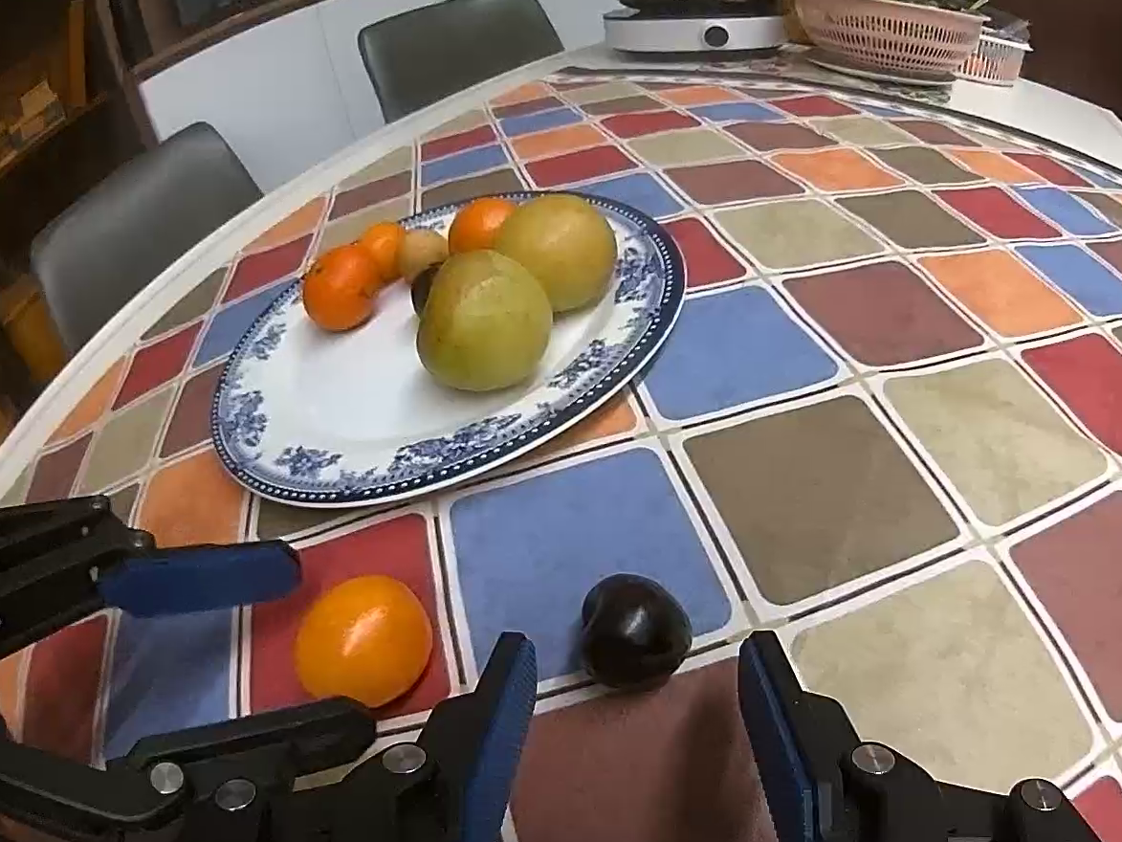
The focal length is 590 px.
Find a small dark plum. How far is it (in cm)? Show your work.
Pixel: (635, 631)
Edge pixels: (632, 687), (640, 576)
Apparent span = √((640 − 632)² + (687 − 576)²) = 111 px
Actual span ≈ 2.5 cm
Depth = focal length × actual span ÷ apparent span = 590 × 2.5 ÷ 111 = 13.3 cm
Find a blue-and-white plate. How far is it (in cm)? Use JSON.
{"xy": [321, 419], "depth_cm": 20.8}
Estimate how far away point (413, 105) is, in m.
0.695
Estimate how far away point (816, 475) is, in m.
0.174
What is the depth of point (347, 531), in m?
0.177
